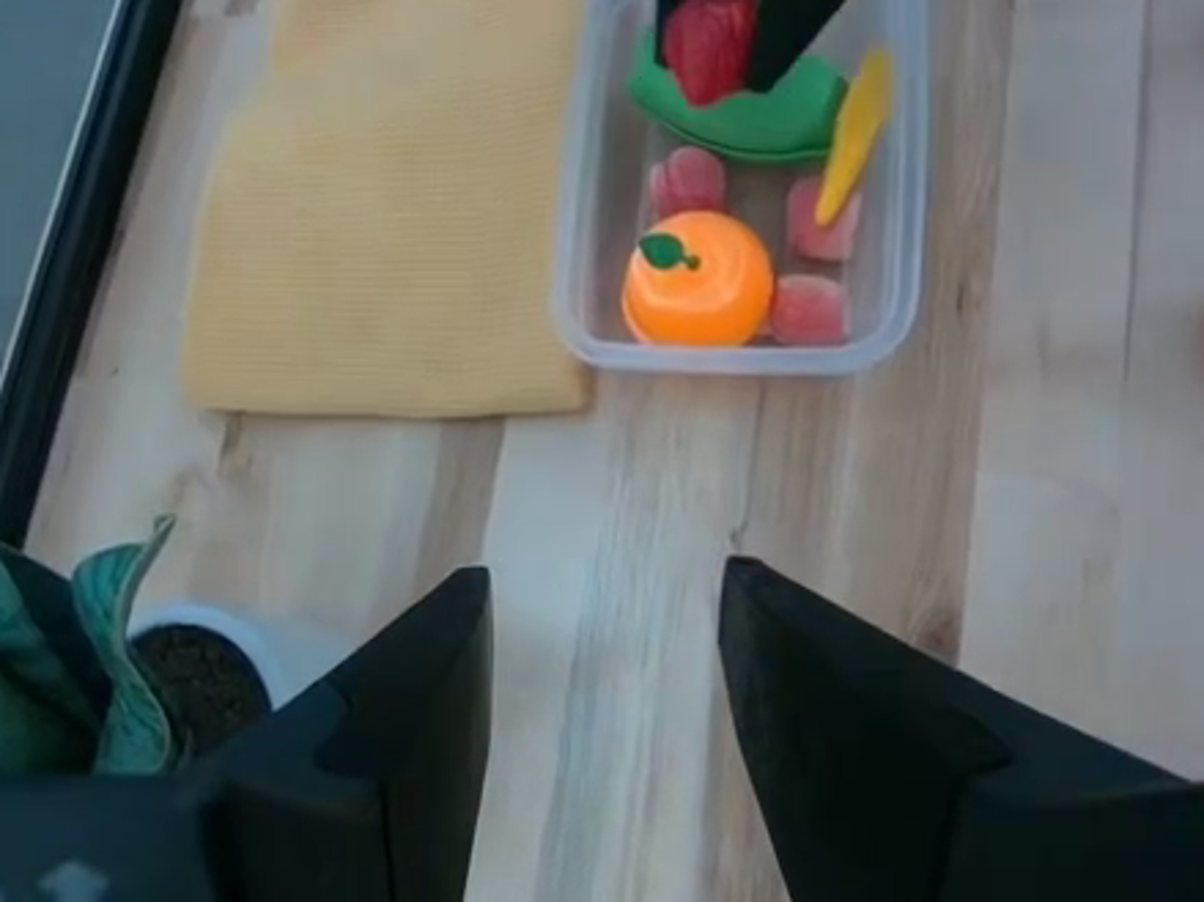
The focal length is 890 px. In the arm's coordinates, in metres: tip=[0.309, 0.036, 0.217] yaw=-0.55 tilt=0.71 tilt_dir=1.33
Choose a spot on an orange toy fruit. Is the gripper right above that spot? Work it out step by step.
Orange toy fruit: pixel (700, 275)
Spot straight below the gripper: (711, 695)
Error right in the image ~ 0.009 m
Error up in the image ~ 0.137 m
Image right, in the arm's axes = (cos(yaw), sin(yaw)) = (cos(-0.55), sin(-0.55)) = (0.853, -0.523)
Image up, in the arm's axes = (-sin(yaw), cos(yaw)) = (0.523, 0.853)
Move = error right * image right + error up * image up = 0.009 * (0.853, -0.523) + 0.137 * (0.523, 0.853) = (0.079, 0.112) m
Target = tip + move = (0.309, 0.036) + (0.079, 0.112) = (0.388, 0.148) m
Length of the move = sqrt(0.079**2 + 0.112**2) = 0.137 m
Lined up (within 0.02 m)? 0.137 >= 0.02, so no
